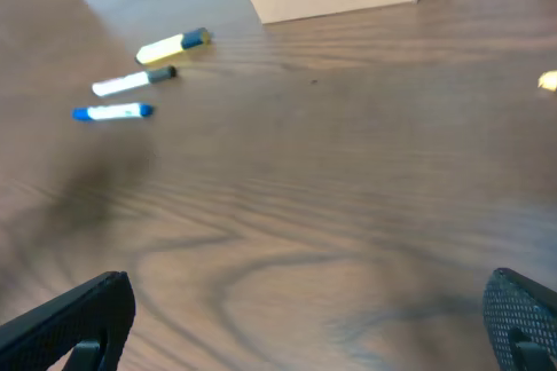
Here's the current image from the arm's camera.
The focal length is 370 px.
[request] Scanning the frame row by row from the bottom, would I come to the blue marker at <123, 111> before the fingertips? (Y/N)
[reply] N.
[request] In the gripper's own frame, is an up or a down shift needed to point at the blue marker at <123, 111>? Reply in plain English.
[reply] In gripper coordinates, pointing straight at the blue marker at <123, 111> requires the gripper to move down.
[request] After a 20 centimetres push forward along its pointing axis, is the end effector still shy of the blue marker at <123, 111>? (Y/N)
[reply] Y
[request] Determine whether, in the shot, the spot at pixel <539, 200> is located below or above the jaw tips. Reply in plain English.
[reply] In the shot, the spot at pixel <539, 200> is above the jaw tips.
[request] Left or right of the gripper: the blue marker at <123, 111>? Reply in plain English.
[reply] The lateral correction needed for the blue marker at <123, 111> is to the left.
